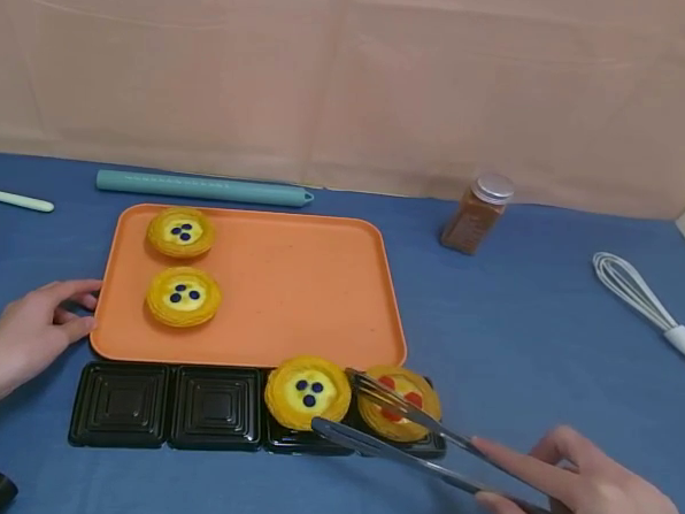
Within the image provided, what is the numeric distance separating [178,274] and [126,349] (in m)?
0.095

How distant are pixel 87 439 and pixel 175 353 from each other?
109mm

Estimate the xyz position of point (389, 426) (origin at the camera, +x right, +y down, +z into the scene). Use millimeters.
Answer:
(37, 158, 483)

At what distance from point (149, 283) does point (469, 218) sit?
0.362m

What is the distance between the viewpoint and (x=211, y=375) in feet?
1.635

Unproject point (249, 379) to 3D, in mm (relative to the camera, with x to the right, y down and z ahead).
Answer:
(-86, 126, 506)

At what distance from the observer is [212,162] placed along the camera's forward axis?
0.667 m

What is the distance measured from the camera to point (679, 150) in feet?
2.321

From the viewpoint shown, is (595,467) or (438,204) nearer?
(595,467)

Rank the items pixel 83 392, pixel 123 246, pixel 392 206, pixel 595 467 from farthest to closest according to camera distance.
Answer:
pixel 392 206 → pixel 123 246 → pixel 83 392 → pixel 595 467

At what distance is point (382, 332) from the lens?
57.8 centimetres

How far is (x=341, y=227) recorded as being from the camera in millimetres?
657

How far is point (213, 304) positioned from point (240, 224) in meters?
0.135

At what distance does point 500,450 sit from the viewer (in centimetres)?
41.6

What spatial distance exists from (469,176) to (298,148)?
0.223 metres

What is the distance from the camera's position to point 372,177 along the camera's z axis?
2.338 ft

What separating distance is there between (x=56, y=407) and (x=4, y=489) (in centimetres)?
8.4

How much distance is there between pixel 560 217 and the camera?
80.1cm

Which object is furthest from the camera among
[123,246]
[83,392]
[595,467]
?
[123,246]

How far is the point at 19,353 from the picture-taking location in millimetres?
392

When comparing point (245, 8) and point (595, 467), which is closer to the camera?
point (595, 467)

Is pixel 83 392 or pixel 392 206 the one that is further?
pixel 392 206

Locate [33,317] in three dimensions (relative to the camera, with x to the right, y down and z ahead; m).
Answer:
(-0.250, 0.056, 0.414)
